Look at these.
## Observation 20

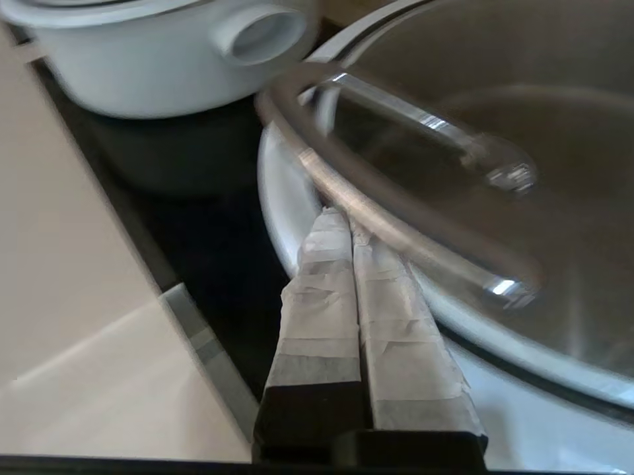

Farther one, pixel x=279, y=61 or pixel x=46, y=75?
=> pixel x=46, y=75
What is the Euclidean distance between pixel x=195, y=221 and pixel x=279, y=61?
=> around 19.6 centimeters
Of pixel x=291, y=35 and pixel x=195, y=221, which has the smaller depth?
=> pixel x=195, y=221
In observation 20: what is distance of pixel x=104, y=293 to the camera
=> around 31.0 centimeters
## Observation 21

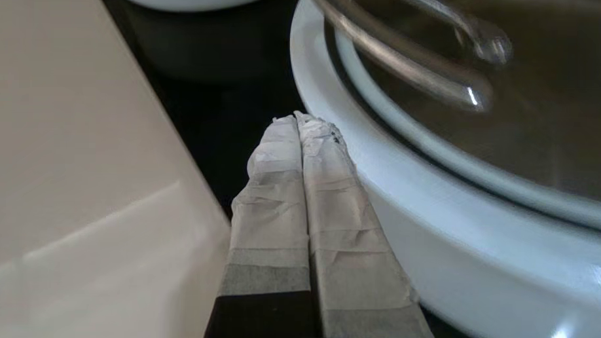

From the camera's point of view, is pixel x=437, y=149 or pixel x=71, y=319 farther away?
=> pixel x=71, y=319
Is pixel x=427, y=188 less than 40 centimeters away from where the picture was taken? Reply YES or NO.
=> YES
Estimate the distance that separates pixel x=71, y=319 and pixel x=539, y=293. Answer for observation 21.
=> around 27.3 centimeters
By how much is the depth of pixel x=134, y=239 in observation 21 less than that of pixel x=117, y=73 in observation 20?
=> 9.2 centimeters
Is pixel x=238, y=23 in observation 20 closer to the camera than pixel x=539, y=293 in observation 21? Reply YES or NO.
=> NO
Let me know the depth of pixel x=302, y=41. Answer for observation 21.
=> around 23.8 centimeters
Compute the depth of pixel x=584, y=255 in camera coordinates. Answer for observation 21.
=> around 15.5 centimeters
